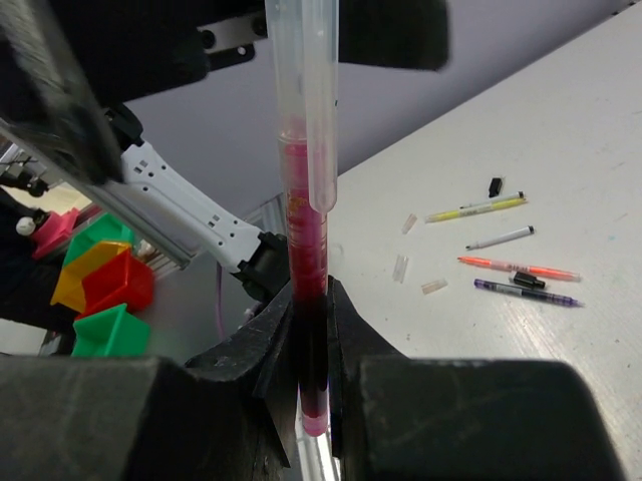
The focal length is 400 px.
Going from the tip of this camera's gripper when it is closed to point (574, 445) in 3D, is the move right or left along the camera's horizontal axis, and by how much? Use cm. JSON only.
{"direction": "right", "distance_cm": 2.4}

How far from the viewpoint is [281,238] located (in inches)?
22.04

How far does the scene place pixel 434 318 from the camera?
51.3cm

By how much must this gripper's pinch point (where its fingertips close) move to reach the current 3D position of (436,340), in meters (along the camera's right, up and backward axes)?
(0.141, -0.109, -0.344)

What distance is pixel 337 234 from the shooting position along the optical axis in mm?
697

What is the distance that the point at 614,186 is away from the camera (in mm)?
500

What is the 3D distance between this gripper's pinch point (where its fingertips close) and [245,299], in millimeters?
589

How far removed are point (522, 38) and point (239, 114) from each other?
0.553m

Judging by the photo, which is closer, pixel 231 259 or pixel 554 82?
pixel 231 259

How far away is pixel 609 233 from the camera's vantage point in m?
0.467

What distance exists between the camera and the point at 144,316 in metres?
0.833

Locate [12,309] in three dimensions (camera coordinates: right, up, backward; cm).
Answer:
(-99.7, -22.3, -122.7)

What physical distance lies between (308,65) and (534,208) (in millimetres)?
544

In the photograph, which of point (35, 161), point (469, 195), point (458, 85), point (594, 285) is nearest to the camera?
point (594, 285)

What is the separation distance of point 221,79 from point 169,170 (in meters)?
0.269

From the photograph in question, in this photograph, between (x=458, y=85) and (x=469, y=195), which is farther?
(x=458, y=85)

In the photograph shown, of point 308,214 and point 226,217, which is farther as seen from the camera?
point 226,217

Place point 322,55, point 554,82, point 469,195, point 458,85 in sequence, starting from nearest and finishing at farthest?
1. point 322,55
2. point 469,195
3. point 554,82
4. point 458,85

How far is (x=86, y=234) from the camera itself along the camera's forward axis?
109.0cm

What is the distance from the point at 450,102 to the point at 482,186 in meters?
0.273

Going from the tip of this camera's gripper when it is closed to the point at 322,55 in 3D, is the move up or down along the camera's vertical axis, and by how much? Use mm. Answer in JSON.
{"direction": "up", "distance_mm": 53}

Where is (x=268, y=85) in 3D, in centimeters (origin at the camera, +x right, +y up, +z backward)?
(-10.7, 27.0, -69.3)

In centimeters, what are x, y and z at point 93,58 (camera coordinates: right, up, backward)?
(-6.9, 5.3, -11.5)

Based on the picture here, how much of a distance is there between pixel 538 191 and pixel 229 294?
21.57 inches

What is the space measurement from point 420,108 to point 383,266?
0.369 m

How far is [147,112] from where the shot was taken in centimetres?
67.7

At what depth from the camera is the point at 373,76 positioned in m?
0.724
